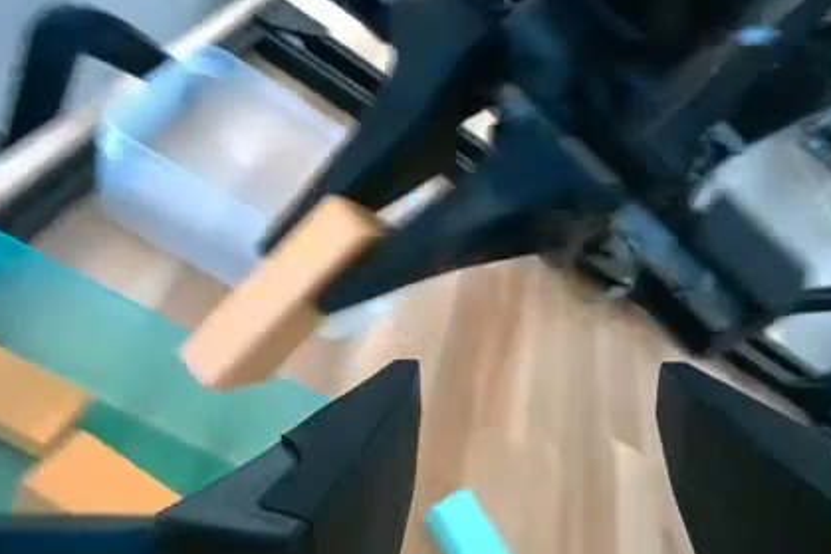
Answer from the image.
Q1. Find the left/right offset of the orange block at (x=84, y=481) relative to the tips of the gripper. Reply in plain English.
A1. Roughly 17.2 cm to the left for the orange block at (x=84, y=481).

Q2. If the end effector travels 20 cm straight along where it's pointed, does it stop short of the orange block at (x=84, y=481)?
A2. No

